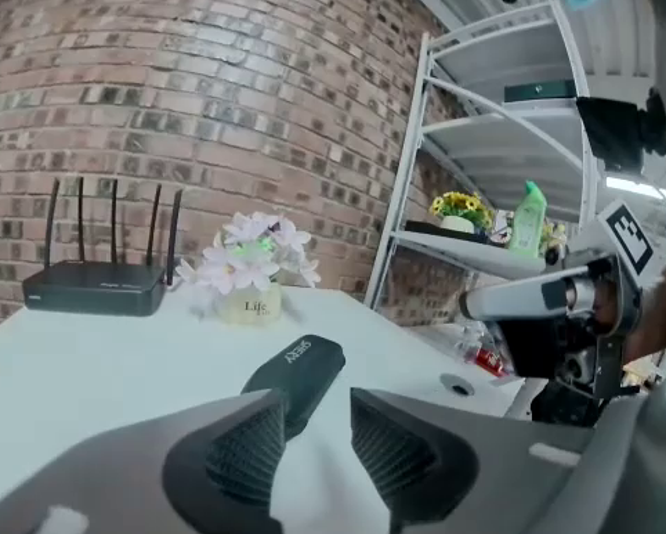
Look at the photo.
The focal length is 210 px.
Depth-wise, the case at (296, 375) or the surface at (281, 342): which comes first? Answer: the case at (296, 375)
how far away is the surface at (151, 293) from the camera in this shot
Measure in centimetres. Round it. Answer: 27 cm
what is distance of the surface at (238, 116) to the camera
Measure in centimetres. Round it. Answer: 46 cm
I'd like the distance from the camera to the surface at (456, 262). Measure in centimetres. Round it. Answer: 103 cm
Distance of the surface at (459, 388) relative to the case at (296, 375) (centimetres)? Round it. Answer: 29 cm
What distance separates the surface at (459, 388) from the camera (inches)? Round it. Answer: 11 in
